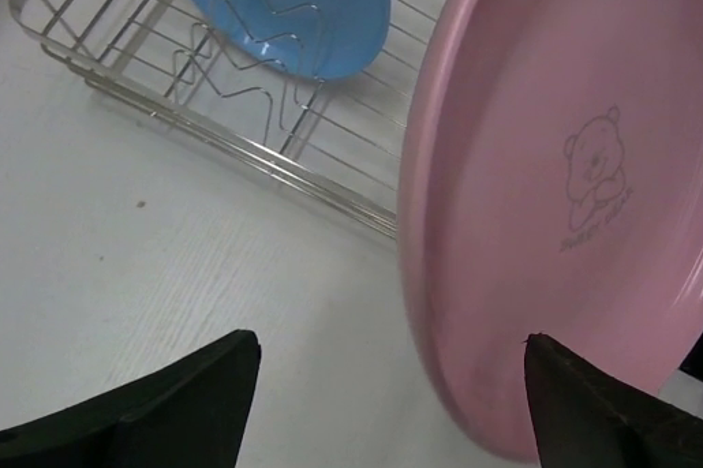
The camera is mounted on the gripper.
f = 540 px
Could the gripper sweep through the whole right half of the photo and hit the part of the pink plate located at (604, 96)?
Yes
Suppose the image is cut down the middle and the two halves trade places. Would the part of the pink plate located at (604, 96) then sit in the right-hand half?
No
